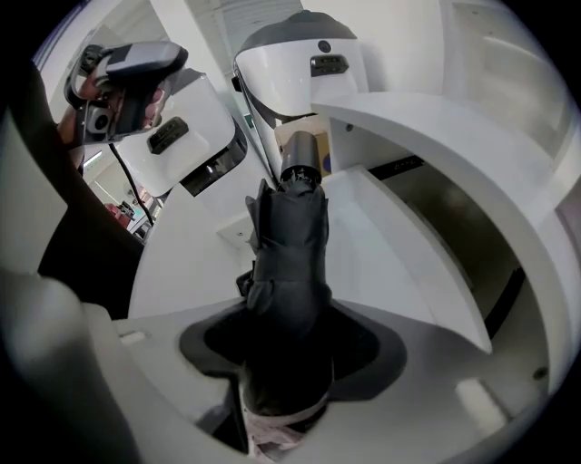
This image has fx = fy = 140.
Input: Pixel (294,126) or pixel (205,151): which one is farther away from the camera? Format: JSON
Output: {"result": "pixel (205,151)"}
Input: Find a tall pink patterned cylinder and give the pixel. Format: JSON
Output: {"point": null}
Input: What's the range from the camera to the umbrella at (289,255) (centimeters)? Round it. Format: JSON
Output: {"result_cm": 9}
